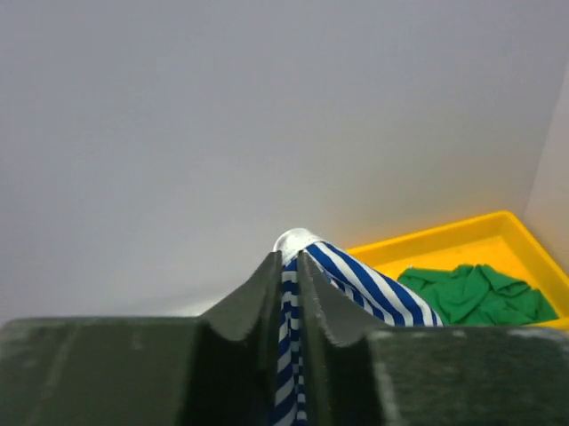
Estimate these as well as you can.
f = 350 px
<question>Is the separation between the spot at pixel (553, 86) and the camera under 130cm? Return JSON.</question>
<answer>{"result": true}</answer>
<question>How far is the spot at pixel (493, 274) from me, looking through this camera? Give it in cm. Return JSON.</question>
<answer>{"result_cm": 61.9}</answer>
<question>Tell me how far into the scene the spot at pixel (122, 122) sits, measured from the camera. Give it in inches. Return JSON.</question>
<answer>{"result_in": 20.0}</answer>
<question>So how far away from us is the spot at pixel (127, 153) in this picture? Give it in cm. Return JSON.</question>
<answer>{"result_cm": 54.4}</answer>
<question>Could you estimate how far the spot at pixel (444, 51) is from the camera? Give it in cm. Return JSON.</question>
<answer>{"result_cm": 47.9}</answer>
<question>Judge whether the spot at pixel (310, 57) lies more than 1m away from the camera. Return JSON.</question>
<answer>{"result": false}</answer>
